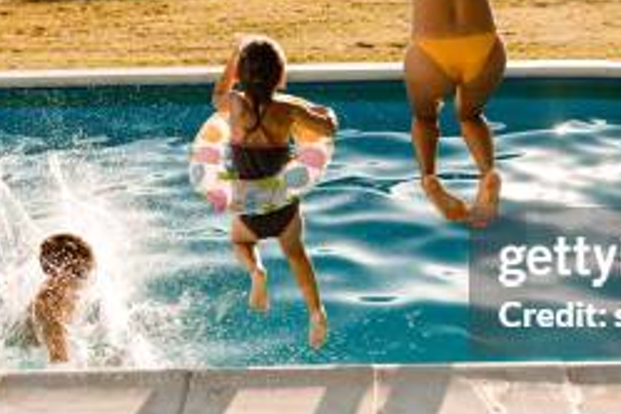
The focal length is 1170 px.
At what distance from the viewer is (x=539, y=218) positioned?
321 inches

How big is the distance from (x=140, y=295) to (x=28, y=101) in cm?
417

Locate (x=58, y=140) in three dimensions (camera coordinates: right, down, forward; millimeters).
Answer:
(-2187, -579, 10231)

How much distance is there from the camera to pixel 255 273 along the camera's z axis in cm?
490

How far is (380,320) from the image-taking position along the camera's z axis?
685cm

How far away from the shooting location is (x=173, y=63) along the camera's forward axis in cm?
1181

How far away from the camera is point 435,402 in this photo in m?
3.94

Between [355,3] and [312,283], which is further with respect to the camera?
[355,3]

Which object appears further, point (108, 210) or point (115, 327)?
point (108, 210)

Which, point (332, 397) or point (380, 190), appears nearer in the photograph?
point (332, 397)

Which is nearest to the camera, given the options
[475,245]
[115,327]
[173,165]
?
[115,327]

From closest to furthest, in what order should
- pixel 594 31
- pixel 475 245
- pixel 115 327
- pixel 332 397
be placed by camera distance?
pixel 332 397 < pixel 115 327 < pixel 475 245 < pixel 594 31

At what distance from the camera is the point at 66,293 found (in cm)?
626

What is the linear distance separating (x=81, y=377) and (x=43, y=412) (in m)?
0.23

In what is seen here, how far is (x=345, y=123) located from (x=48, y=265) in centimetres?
455

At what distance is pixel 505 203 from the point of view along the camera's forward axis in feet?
27.9

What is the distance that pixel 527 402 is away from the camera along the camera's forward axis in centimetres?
394

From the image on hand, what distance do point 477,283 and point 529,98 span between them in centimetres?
334

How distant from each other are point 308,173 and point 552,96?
20.0ft

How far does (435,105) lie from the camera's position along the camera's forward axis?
5338mm

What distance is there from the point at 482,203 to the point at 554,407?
1.71m

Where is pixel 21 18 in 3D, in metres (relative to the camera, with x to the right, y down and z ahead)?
(-3.93, -2.56, 15.86)

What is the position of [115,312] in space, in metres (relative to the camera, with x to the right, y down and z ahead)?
(-1.11, 0.60, 6.83)
